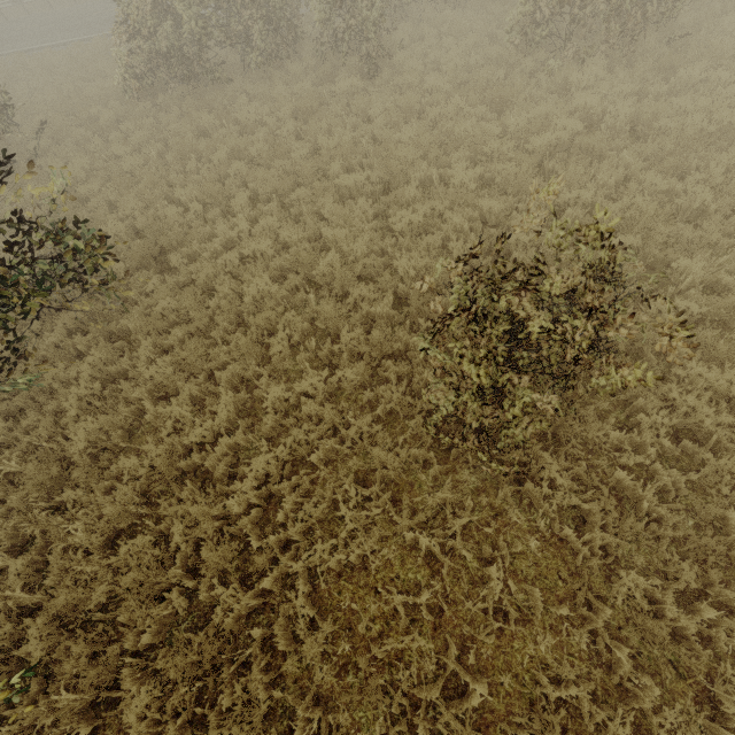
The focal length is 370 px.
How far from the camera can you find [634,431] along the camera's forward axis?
4723 mm

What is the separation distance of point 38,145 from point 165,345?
11035 mm

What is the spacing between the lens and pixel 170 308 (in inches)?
280

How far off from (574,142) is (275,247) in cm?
663

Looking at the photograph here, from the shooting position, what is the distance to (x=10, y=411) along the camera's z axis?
21.6ft

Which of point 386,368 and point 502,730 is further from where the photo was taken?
point 386,368

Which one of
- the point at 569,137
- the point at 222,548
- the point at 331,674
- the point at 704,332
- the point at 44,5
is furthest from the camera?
the point at 44,5

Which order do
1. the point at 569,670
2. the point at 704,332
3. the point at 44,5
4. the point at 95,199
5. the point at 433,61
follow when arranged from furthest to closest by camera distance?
the point at 44,5 → the point at 433,61 → the point at 95,199 → the point at 704,332 → the point at 569,670

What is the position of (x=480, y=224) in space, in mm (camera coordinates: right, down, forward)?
(2122, -2682, 6895)

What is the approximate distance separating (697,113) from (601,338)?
7.62 m

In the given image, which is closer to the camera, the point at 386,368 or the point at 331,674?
the point at 331,674

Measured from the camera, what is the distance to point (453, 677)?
12.6 ft

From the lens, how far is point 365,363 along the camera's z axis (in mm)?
5723

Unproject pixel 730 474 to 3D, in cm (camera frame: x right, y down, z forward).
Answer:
(433, 128, 438)

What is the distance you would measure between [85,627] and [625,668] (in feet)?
20.1

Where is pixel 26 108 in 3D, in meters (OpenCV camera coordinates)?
(-13.02, -9.90, 14.05)

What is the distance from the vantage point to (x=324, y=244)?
773cm

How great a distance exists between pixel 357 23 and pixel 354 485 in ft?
42.0

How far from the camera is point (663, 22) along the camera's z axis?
9.20 meters

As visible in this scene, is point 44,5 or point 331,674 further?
point 44,5

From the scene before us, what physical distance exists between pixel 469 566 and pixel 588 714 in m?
1.51

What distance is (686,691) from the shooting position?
3500 millimetres

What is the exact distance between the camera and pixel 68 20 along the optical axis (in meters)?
21.5
